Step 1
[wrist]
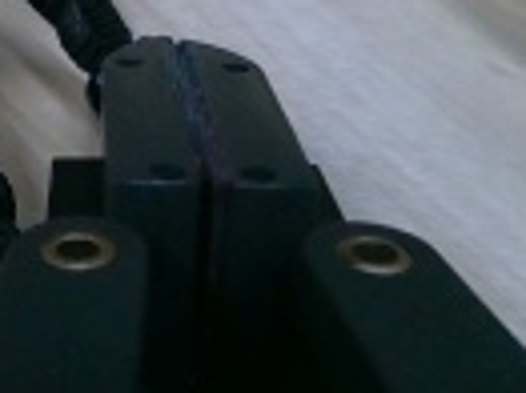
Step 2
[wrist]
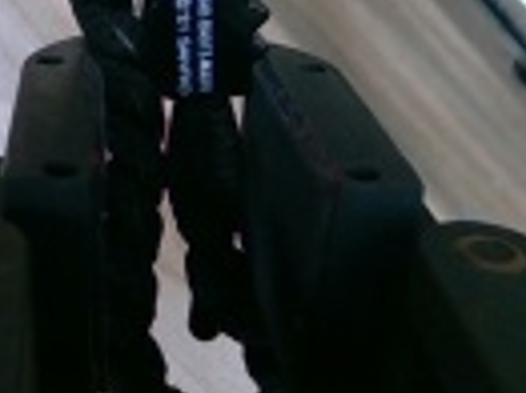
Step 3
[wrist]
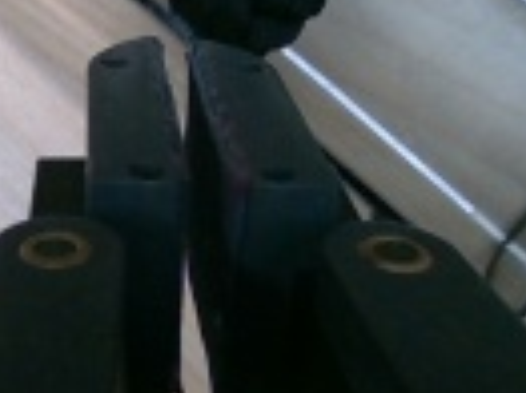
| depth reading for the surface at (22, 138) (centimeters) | 16.7 |
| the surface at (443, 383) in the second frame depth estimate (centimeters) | 6.9 |
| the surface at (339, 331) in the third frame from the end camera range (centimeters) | 6.7 |
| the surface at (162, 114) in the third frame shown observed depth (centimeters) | 8.9 |
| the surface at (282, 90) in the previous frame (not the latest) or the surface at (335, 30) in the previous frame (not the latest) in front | surface at (282, 90) in the previous frame (not the latest) |
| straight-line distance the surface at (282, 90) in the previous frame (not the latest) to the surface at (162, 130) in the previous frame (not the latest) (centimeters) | 1.3 |
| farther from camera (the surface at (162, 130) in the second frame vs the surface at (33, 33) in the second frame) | surface at (33, 33) in the second frame |
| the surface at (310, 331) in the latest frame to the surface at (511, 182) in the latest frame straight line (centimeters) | 10.8 |
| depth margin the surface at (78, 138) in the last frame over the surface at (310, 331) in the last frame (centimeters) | 8.9 |
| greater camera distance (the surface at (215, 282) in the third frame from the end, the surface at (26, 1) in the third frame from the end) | surface at (26, 1) in the third frame from the end |
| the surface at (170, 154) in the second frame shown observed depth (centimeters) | 9.6 |
